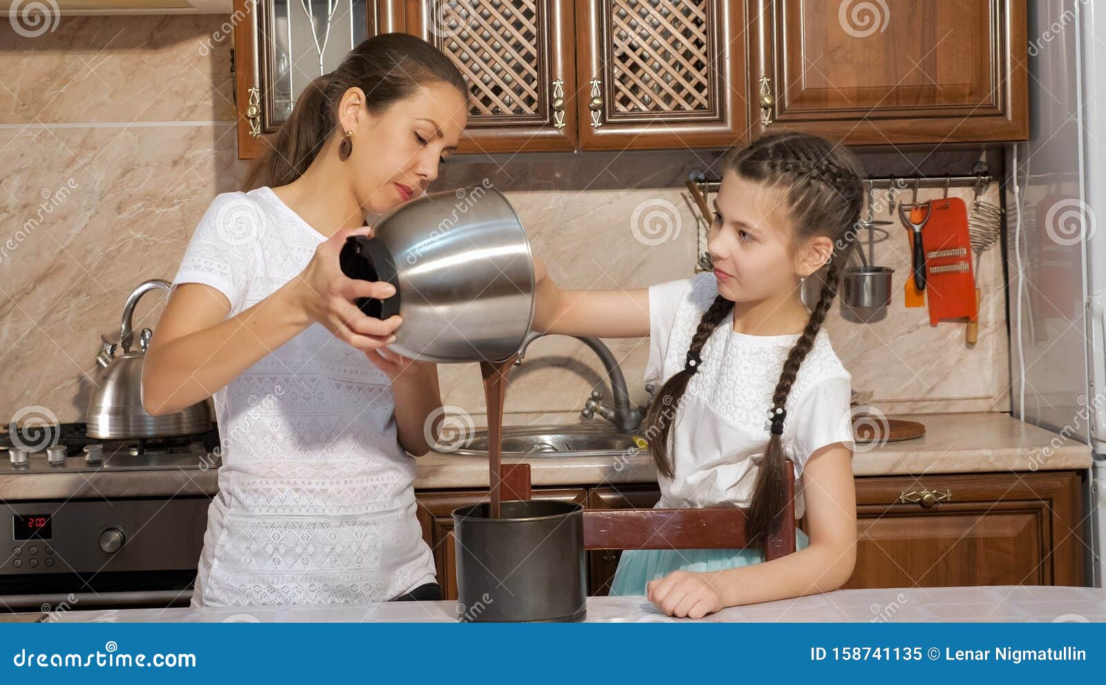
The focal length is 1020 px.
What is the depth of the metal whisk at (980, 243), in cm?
226.4
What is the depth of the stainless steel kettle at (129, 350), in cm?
192.0
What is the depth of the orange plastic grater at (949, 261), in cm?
224.0
